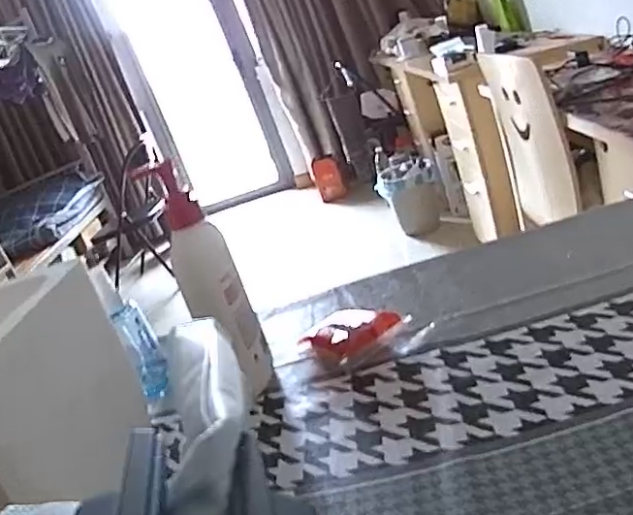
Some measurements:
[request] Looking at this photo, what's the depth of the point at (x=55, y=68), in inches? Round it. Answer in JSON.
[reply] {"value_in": 134}
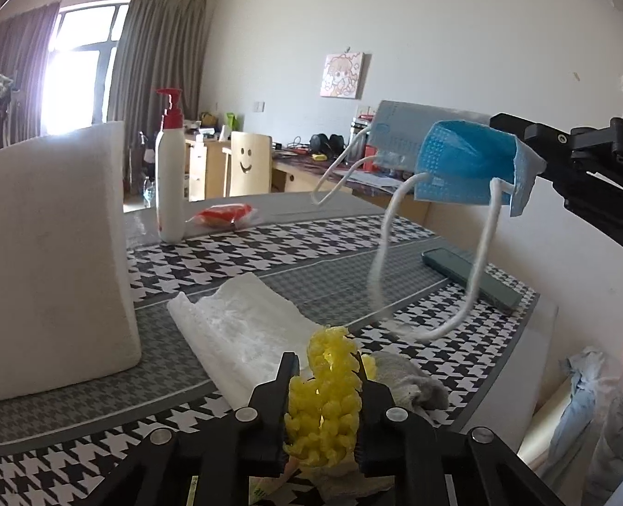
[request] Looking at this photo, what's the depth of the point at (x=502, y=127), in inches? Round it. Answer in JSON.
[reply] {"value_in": 4}
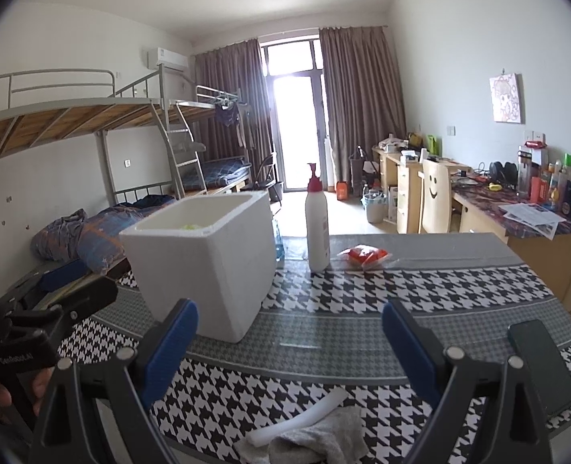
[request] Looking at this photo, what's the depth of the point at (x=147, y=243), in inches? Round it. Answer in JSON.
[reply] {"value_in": 11}
